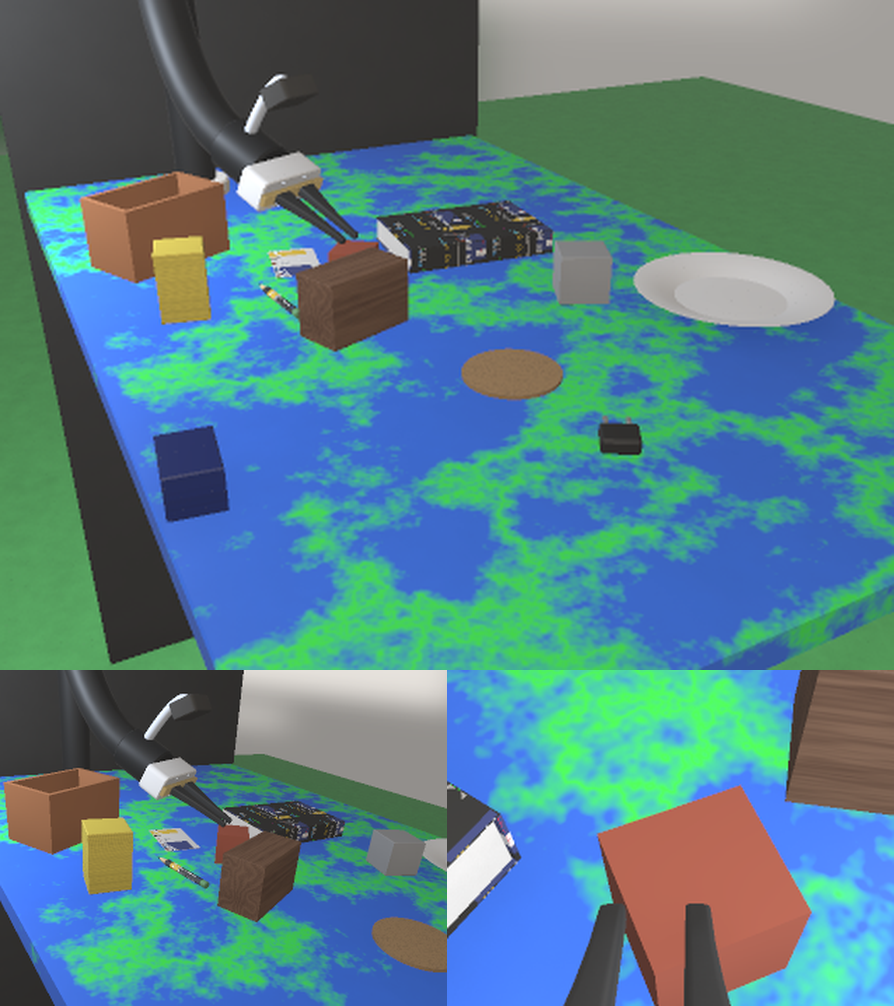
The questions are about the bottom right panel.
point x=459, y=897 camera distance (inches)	7.9
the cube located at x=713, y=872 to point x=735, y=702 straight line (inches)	4.5
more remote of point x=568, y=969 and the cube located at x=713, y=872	point x=568, y=969
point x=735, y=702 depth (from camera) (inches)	10.1
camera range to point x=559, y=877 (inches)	8.4
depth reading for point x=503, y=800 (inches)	9.1
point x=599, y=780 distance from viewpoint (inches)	9.3
